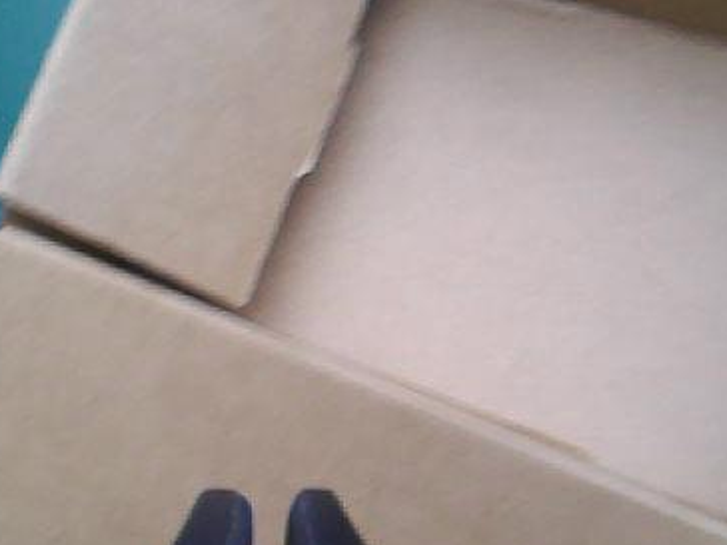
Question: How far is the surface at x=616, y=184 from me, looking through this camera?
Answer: The depth is 16.0 inches.

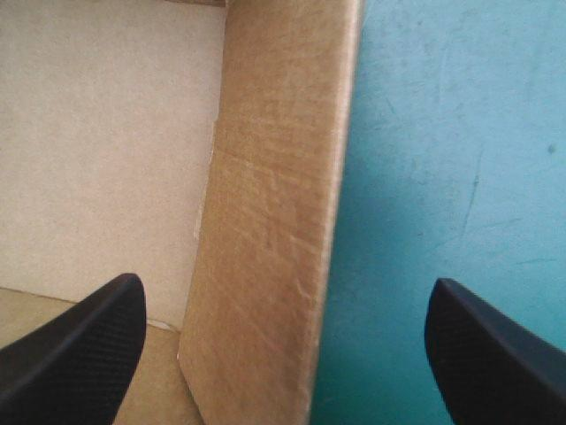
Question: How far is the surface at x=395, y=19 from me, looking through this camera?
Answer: The depth is 8.5 inches.

